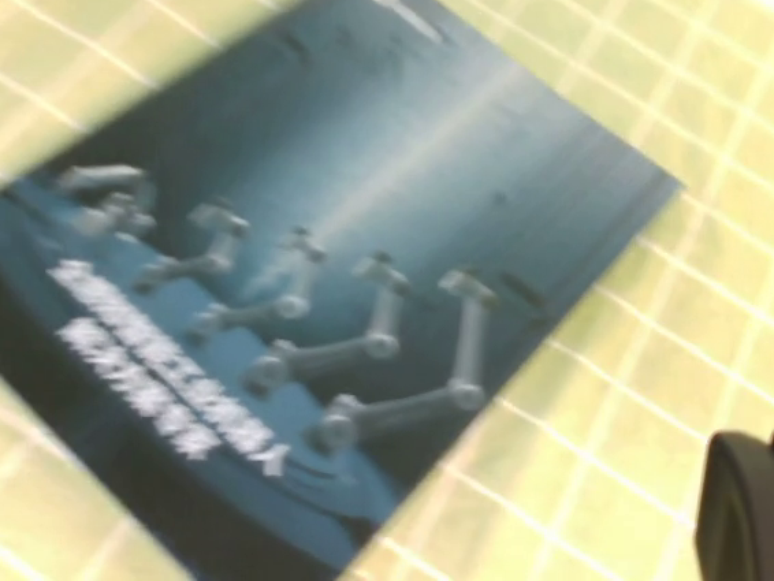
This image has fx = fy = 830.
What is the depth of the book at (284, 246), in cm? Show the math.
True size ≈ 20.8 cm
Endpoints: (128, 109), (476, 415)
Apparent size = √((476 − 128)² + (415 − 109)²) = 463 px
Depth = focal length × true size ÷ apparent size = 830 × 20.8 ÷ 463 = 37.3 cm
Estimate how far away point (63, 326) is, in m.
0.331
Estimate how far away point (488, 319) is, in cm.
37.3
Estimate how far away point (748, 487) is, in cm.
9.8
